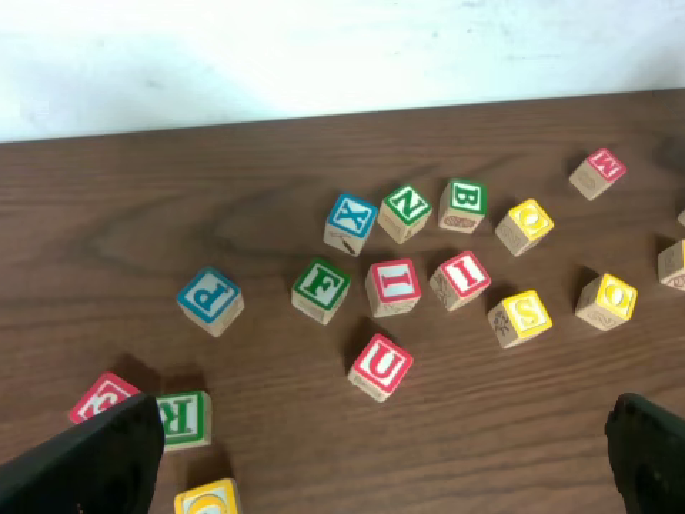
1. What's the distance from my viewpoint to the surface at (540, 223)? Reply in plain English.
In this image, the depth of the surface at (540, 223) is roughly 0.36 meters.
2. Which object has the greater depth, the surface at (507, 73) or the surface at (74, 220)? Reply in plain English.
Between the surface at (507, 73) and the surface at (74, 220), the more distant from the lens is the surface at (507, 73).
3. Compute the depth of the surface at (344, 206) in camera coordinates. Reply in plain English.
The z-distance from the camera to the surface at (344, 206) is 0.35 meters.
4. If I drew a straight line from the surface at (159, 246) to the surface at (427, 237), how long would it be? Reply in plain English.
A straight line from the surface at (159, 246) to the surface at (427, 237) would be 0.21 meters long.
5. What is the distance between the camera and the surface at (159, 246)? Reply in plain English.
From the lens, the surface at (159, 246) is about 0.35 meters away.
6. Estimate the camera's range to the surface at (427, 237). Reply in plain English.
The camera sees the surface at (427, 237) at a depth of 0.38 meters.
7. How far is the surface at (226, 300) from where the picture was taken? Reply in plain English.
The z-distance from the camera to the surface at (226, 300) is 0.30 meters.
